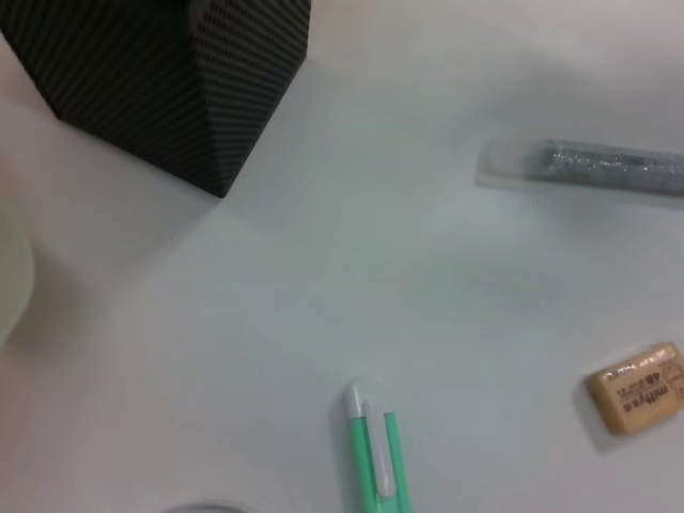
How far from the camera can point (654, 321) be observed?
0.242 m

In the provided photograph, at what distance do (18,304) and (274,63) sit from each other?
0.111 meters

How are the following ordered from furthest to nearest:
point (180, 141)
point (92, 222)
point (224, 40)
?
point (92, 222) → point (180, 141) → point (224, 40)

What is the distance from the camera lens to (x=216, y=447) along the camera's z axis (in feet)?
0.710

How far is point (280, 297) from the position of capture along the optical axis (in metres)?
0.232

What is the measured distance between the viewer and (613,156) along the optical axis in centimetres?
24.8

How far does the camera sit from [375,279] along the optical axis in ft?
0.778

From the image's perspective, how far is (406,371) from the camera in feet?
0.750

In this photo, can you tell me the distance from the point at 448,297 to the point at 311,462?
2.97 inches

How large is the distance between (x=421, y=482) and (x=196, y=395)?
0.265ft

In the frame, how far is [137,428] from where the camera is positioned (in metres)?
0.216

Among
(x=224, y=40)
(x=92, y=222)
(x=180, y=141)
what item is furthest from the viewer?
(x=92, y=222)

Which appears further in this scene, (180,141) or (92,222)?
(92,222)

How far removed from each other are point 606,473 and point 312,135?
16.0cm

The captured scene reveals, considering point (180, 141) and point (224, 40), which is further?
point (180, 141)

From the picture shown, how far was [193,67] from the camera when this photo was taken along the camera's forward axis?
0.159 metres

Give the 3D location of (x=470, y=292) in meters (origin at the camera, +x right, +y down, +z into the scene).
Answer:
(0.050, 0.012, 0.239)

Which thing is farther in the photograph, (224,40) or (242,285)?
(242,285)

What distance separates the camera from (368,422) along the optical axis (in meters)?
0.211

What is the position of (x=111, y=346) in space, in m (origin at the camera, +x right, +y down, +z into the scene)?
(-0.076, 0.030, 0.223)

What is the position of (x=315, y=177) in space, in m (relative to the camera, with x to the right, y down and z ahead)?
(-0.007, -0.031, 0.247)

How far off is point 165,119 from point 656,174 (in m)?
0.180

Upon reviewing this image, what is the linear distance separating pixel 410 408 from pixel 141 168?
0.131 m
